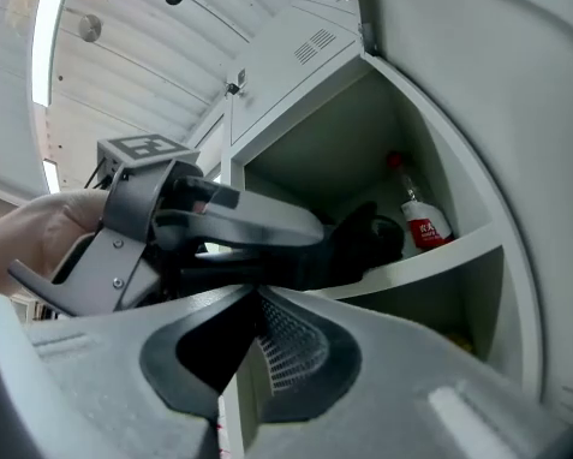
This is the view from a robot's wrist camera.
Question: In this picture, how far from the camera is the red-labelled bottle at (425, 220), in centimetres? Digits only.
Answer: 29.6

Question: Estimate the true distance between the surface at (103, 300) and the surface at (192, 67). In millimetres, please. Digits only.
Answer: 1884

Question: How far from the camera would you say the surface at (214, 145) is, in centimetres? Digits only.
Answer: 163.7

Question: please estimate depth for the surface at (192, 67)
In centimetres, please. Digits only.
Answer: 106.2

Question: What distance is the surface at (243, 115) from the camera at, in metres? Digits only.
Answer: 0.288

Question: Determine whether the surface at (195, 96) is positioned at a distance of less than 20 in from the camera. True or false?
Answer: false

